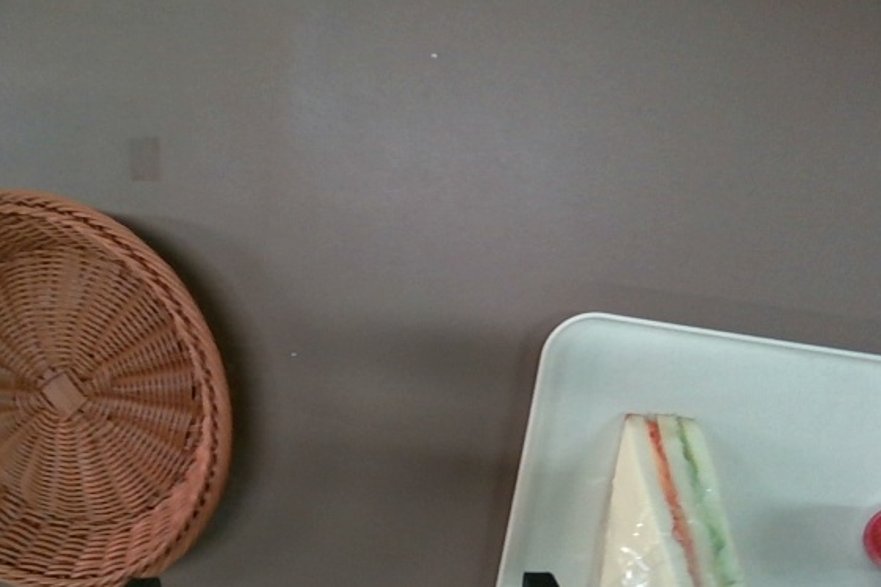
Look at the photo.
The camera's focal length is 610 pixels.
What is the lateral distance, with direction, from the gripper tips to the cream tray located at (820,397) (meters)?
I'd say 0.294 m to the right.
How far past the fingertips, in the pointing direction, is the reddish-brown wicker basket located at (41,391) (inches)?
Approx. 12.3 in.
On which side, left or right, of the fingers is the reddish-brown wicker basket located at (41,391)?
My answer: left.
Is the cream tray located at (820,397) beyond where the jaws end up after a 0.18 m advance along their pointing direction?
Yes.
